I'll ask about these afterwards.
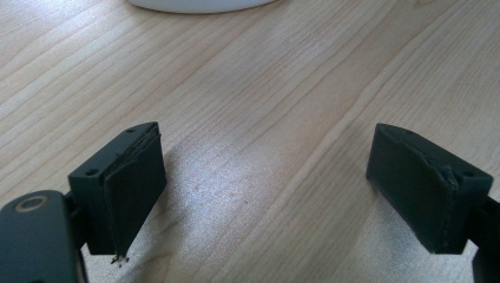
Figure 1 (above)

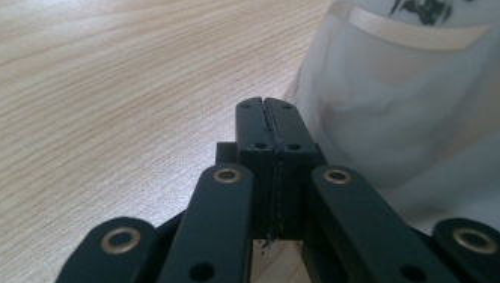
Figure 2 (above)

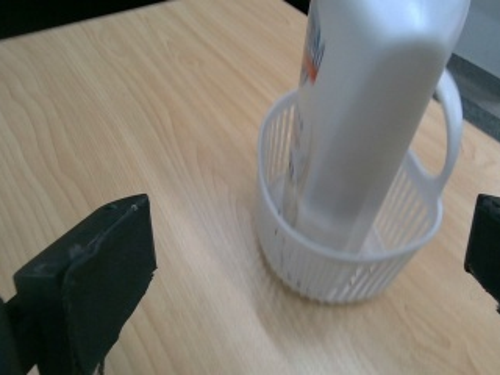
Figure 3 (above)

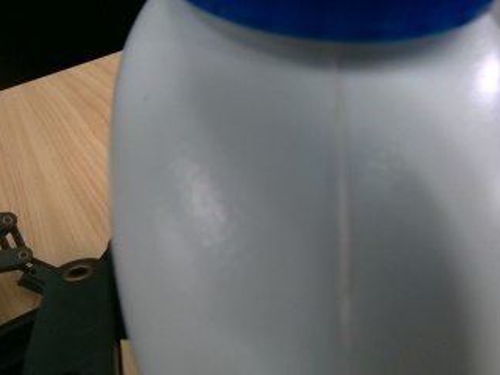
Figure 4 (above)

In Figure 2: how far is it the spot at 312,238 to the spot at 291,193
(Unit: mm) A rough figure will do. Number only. 12
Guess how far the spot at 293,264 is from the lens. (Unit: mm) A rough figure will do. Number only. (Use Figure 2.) 113
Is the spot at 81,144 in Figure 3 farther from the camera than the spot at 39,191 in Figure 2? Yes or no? Yes.
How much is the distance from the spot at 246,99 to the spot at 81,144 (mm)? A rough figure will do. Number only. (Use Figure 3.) 170
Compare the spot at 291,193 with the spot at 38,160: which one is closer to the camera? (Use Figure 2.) spot at 291,193
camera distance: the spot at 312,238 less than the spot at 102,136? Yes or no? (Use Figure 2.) Yes.
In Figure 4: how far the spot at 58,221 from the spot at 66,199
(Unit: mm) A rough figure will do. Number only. 21
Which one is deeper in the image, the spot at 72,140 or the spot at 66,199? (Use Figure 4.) spot at 72,140
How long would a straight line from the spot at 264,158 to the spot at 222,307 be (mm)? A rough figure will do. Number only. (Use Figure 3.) 106
